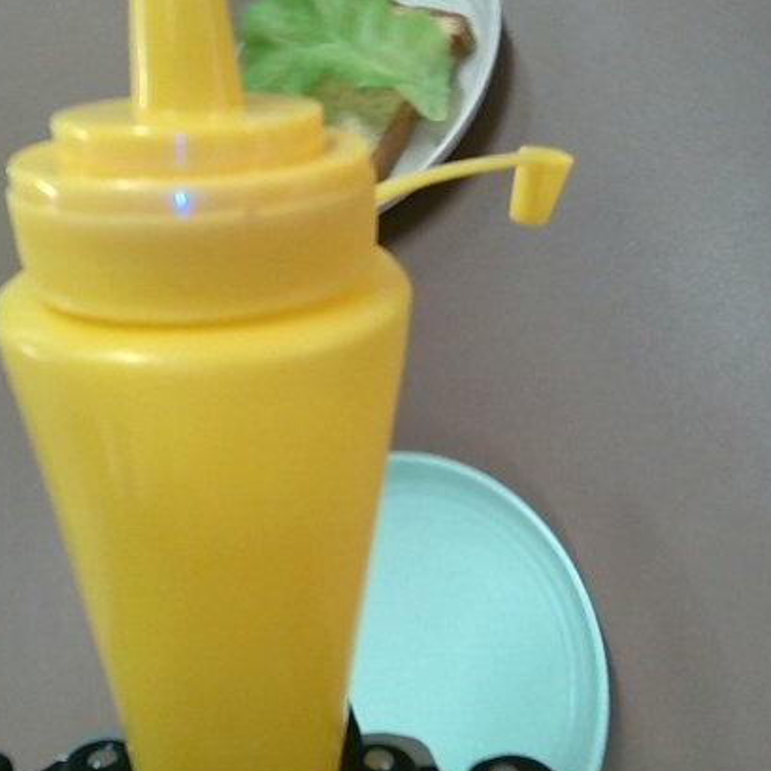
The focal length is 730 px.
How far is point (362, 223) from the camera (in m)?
0.085
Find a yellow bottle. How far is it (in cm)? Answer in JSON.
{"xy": [206, 494], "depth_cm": 8.7}
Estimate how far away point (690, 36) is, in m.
0.343
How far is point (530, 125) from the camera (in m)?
0.378
